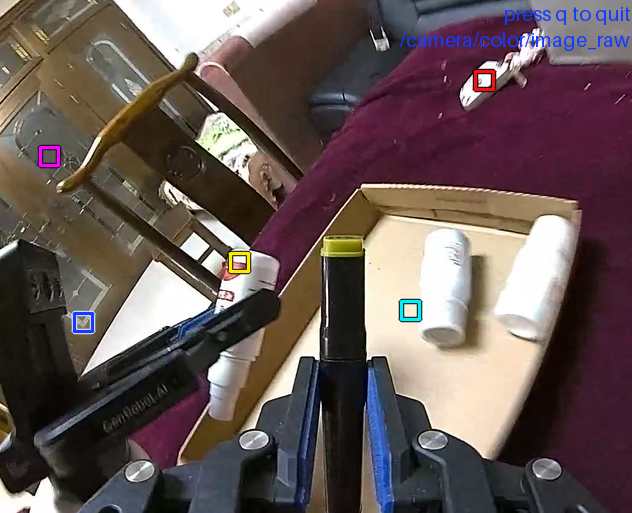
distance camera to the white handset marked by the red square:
372 mm
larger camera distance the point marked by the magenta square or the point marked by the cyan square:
the point marked by the magenta square
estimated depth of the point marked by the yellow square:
196 mm
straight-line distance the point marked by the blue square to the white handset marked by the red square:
3056 mm
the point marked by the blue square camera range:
2528 mm
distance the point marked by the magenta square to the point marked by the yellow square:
2962 mm
